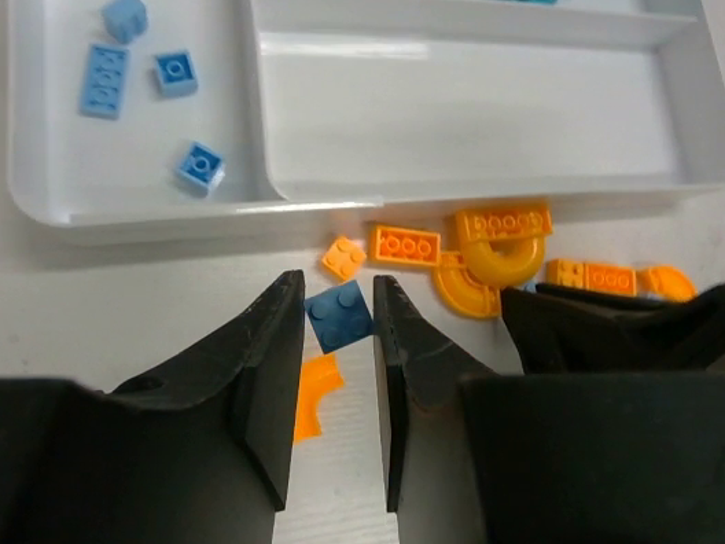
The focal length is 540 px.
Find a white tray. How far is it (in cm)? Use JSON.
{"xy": [360, 103], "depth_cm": 26.9}
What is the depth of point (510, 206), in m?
0.263
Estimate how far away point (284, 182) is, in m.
0.249
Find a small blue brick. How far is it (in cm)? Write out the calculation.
Location: (105, 83)
Edge pixels: (84, 78), (125, 85)
Size in the image = √((125 - 84)² + (85 - 78)²) = 42 px
Real size ≈ 1.7 cm
Distance = focal length × real size / size in the image = 540 × 1.7 / 42 = 21.9 cm
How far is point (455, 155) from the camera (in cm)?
27.9
